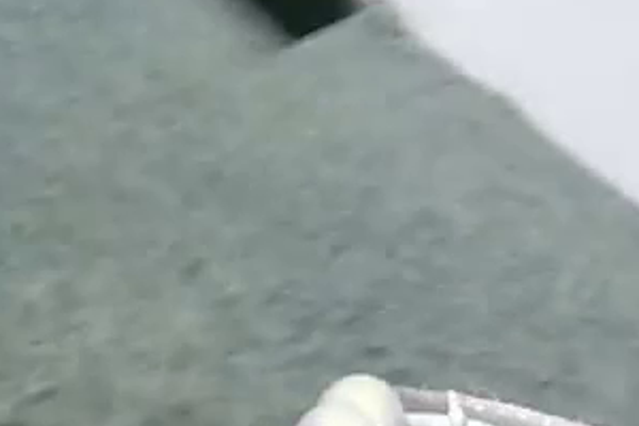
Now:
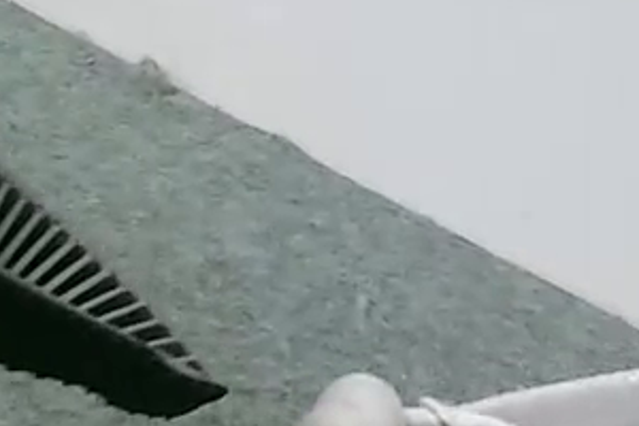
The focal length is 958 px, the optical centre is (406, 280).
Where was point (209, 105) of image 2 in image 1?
[441, 53]
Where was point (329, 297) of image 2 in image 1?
[531, 272]
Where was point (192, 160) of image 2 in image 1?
[415, 108]
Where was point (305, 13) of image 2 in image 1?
out of view
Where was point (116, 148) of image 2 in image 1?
[344, 83]
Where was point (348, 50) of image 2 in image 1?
[594, 17]
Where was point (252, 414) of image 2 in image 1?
[441, 377]
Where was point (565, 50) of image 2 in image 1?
out of view
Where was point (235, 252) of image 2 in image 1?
[445, 208]
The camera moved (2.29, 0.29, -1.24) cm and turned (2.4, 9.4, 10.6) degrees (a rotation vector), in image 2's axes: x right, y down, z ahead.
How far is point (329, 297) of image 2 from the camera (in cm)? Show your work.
Same point in image 1: (531, 272)
Lens distortion: small
With the camera's turn undone = (531, 272) rotated by (-2.4, -9.4, -10.6) degrees = (374, 304)
Disparity in x = 374 - 329 = 45 px
Pixels from centre = 374 - 406 = -32 px
Depth = (focal length · move right - pixels from centre · move ahead) / disparity = (958 · 2.29 - (-32) · (-1.24)) / 45 = (2193.82 - 39.68) / 45 = 2154.14 / 45 = 47.9 cm
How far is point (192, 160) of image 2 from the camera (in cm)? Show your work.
Same point in image 1: (415, 108)
Lens distortion: small
With the camera's turn undone = (415, 108) rotated by (-2.4, -9.4, -10.6) degrees = (229, 163)
Disparity in x = 229 - 192 = 37 px
Pixels from centre = 229 - 406 = -177 px
Depth = (focal length · move right - pixels from centre · move ahead) / disparity = (958 · 2.29 - (-177) · (-1.24)) / 37 = (2193.82 - 219.48) / 37 = 1974.34 / 37 = 53.4 cm
